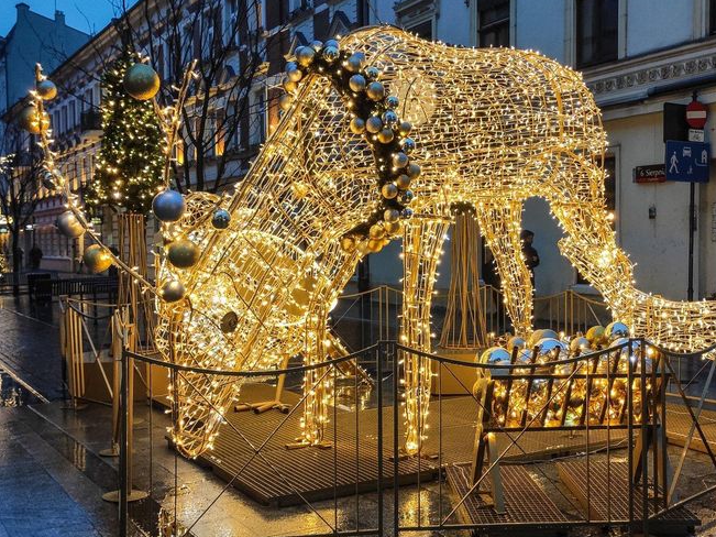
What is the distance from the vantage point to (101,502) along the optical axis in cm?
552

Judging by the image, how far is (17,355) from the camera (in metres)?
12.9

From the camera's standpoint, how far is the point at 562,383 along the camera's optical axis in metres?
5.24

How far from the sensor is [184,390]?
5685 millimetres

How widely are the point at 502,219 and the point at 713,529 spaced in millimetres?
3234

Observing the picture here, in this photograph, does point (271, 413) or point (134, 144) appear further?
point (134, 144)

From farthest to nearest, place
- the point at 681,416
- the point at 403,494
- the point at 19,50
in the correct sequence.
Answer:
the point at 19,50, the point at 681,416, the point at 403,494

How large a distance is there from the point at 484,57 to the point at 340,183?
1.64 metres

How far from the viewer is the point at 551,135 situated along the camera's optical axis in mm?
6477

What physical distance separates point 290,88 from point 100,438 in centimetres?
366

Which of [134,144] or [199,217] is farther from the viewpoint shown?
[134,144]

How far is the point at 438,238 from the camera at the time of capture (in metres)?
6.28

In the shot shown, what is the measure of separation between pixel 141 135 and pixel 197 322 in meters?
6.38

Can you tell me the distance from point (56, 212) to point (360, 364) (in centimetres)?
4113

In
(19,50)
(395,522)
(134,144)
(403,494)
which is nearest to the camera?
(395,522)

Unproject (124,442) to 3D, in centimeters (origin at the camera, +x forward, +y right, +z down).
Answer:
(451, -126, 94)

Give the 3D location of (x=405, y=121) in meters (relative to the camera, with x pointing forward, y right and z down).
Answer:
(5.67, 0.32, -1.00)

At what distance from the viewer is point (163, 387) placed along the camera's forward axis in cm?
871

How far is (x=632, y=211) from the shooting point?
45.4 feet

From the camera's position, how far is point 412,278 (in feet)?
20.2

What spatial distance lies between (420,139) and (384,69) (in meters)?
0.55

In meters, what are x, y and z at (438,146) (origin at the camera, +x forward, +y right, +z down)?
(6.05, 0.59, -0.89)

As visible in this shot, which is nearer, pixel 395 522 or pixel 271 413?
pixel 395 522
